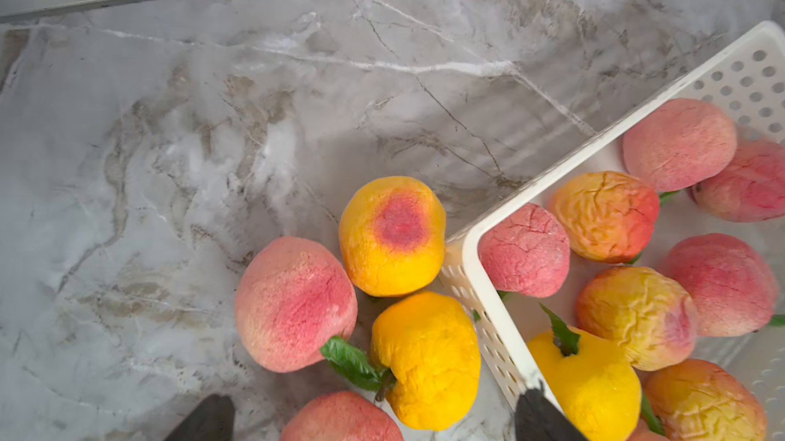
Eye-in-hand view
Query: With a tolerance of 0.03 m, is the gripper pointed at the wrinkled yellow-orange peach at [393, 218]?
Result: yes
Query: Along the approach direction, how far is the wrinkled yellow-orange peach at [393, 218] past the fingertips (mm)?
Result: ~120 mm
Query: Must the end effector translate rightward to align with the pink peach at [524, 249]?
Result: yes
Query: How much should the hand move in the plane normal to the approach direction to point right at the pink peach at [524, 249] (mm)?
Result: right: 95 mm and down: 42 mm
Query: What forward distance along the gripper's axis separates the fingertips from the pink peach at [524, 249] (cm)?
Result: ~13.3 cm
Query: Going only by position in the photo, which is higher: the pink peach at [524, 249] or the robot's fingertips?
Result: the pink peach at [524, 249]
